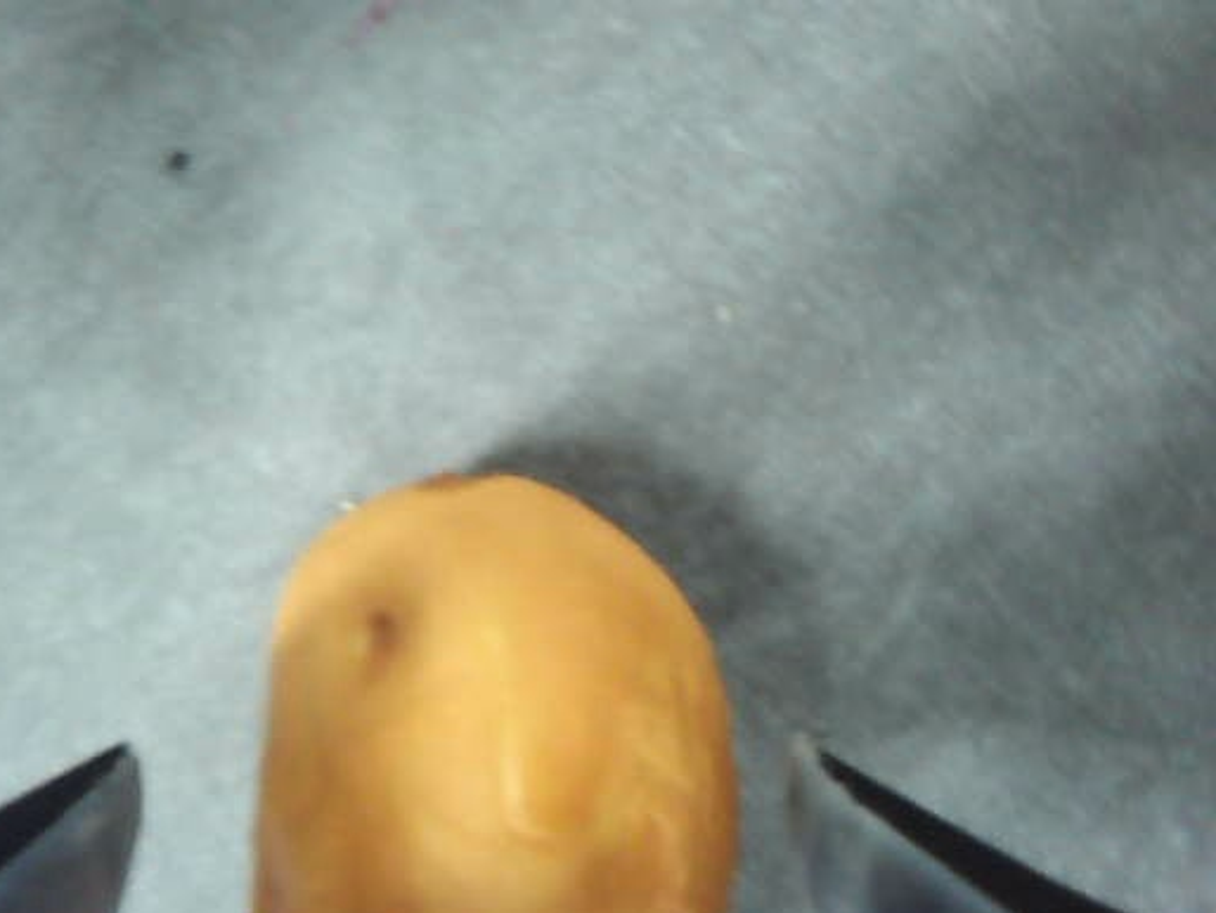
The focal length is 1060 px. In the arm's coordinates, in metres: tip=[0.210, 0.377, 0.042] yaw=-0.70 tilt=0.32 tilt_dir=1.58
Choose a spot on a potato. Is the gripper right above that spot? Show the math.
Potato: pixel (495, 817)
Spot straight below the gripper: (479, 770)
Error right in the picture ≈ 0.009 m
Error up in the picture ≈ 0.006 m (measured in the arm's xy plane; from this camera angle, the point appears below the landing spot)
Picture right, in the arm's axes = (cos(yaw), sin(yaw)) = (cos(-0.70), sin(-0.70)) = (0.765, -0.644)
Picture up, in the arm's axes = (-sin(yaw), cos(yaw)) = (0.644, 0.765)
Move = error right × picture right + error up × picture up = 0.009 × (0.765, -0.644) + 0.006 × (0.644, 0.765) = (0.011, -0.001) m
New position = tip + move = (0.210, 0.377) + (0.011, -0.001) = (0.221, 0.376) m
Length of the move = √(0.011² + (-0.001)²) = 0.011 m
Lined up (within 0.02 m)? 0.011 < 0.02, so yes
